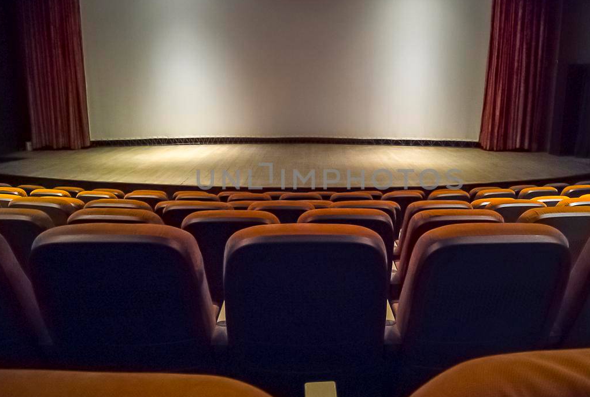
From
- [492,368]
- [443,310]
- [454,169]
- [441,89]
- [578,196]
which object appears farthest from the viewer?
[441,89]

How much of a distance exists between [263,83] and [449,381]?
9.46 metres

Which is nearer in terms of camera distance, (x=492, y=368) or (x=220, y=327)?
(x=492, y=368)

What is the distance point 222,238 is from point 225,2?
8106 millimetres

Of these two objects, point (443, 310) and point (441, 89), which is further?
point (441, 89)

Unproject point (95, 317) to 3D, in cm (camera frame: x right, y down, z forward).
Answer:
(-61, 37, 154)

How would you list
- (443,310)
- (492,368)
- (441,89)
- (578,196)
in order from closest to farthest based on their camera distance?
(492,368) < (443,310) < (578,196) < (441,89)

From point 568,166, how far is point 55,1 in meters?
9.24

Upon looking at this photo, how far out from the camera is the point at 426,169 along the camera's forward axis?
726 cm

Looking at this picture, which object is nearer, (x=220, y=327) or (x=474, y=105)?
(x=220, y=327)

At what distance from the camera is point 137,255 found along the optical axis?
4.60 feet

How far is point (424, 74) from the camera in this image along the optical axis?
9.30m

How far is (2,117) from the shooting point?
832 centimetres

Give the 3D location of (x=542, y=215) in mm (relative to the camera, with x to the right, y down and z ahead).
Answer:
(1162, 78, 2165)

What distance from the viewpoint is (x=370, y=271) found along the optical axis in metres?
1.41

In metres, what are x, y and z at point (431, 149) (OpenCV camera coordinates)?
(2.69, -0.96, 9.15)

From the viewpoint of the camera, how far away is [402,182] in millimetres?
6413

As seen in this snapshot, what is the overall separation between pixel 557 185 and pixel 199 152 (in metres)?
5.94

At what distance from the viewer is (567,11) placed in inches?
319

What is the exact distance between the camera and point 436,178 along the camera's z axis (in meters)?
6.61

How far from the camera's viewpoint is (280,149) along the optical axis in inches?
358

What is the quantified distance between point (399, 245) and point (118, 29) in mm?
8099

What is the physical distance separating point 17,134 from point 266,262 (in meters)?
8.94
